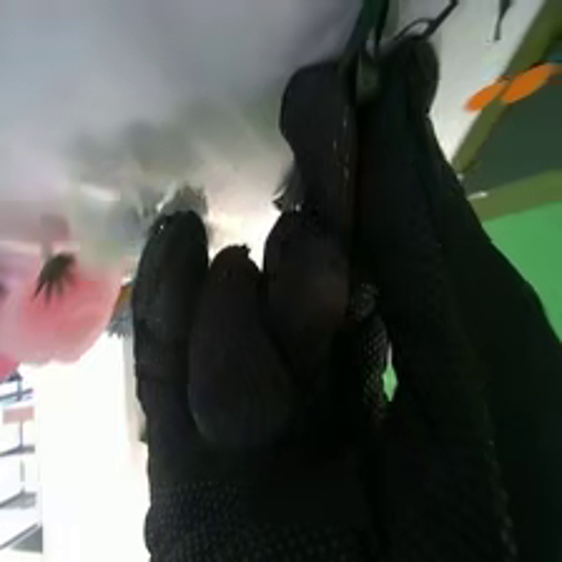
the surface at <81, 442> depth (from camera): 9 feet
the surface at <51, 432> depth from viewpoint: 9 feet
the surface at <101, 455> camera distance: 9 feet
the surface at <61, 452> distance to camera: 9 feet
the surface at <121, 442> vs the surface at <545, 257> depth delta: 6 feet
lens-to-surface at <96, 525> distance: 9 feet
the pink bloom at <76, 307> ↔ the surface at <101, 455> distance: 10 feet
